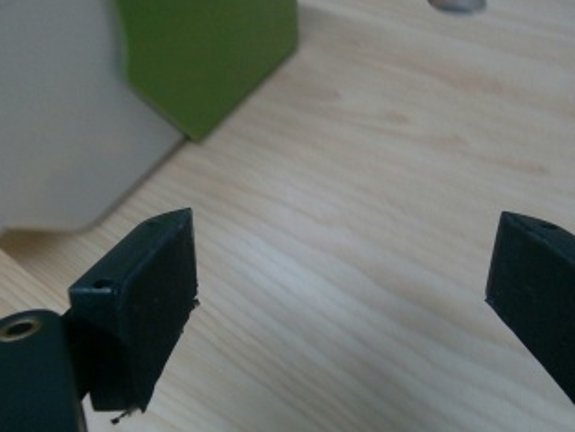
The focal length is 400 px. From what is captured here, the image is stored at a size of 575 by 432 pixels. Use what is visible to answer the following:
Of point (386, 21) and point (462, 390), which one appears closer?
point (462, 390)

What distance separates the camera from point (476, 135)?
0.243 metres

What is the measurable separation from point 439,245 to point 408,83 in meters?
0.134

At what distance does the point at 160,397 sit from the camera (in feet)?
0.543

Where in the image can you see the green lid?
(208,52)

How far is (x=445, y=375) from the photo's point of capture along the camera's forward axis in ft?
0.533

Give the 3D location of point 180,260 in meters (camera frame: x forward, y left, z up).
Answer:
(0.088, 0.023, -0.010)

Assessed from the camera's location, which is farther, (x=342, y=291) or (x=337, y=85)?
(x=337, y=85)

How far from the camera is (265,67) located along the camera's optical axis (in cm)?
27.7

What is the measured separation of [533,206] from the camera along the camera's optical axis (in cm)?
20.9

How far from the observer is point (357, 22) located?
0.327 meters

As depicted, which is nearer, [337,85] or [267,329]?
[267,329]

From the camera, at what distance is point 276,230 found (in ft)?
0.690

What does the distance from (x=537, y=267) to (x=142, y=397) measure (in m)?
0.080

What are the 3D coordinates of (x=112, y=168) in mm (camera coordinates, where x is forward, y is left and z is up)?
(212, 91, 25)

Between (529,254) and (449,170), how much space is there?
157 mm

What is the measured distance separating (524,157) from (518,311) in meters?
0.179

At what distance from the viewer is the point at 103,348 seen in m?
0.067
